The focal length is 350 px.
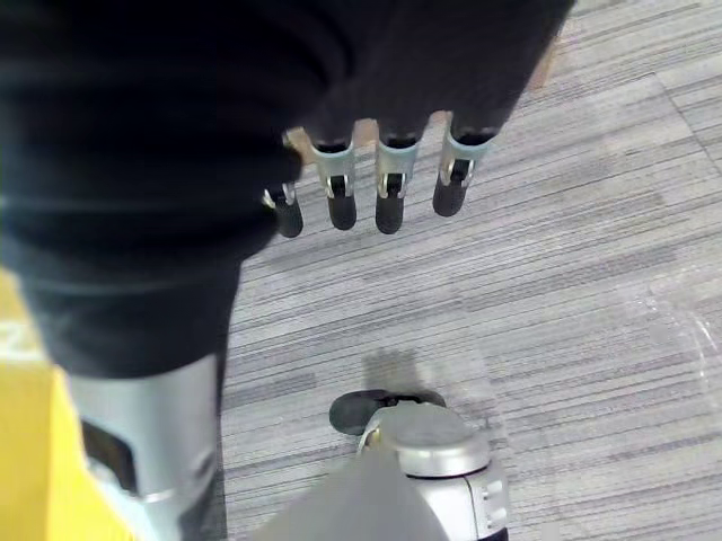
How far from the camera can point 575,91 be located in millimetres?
623

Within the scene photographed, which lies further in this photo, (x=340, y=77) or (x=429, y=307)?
(x=429, y=307)

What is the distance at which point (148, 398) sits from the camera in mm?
63

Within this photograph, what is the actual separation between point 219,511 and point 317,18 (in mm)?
695

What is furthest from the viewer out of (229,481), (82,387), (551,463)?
(229,481)

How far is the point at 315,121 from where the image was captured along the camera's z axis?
89 millimetres

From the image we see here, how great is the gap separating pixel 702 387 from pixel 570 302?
0.189 meters

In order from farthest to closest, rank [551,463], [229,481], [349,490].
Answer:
[229,481], [551,463], [349,490]

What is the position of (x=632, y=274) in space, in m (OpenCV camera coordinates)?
(0.427, -0.023, 0.529)

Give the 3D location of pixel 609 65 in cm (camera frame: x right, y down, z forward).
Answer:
(46.5, -39.0, 62.0)

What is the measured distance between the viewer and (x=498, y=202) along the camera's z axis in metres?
0.606

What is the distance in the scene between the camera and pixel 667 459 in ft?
1.526

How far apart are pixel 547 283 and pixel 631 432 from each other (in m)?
0.225

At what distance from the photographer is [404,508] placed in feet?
0.552

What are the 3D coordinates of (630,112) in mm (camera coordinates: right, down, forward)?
(476, -294, 591)

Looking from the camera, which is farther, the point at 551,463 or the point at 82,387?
the point at 551,463

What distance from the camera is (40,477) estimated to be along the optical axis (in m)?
0.445

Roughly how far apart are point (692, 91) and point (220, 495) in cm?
101.8

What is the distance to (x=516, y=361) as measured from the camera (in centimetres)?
53.6

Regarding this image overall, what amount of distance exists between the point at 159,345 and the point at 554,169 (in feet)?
2.270

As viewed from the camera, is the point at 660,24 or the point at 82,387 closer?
the point at 82,387

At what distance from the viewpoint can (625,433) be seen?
48.4 cm

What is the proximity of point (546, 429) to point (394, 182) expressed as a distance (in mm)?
484
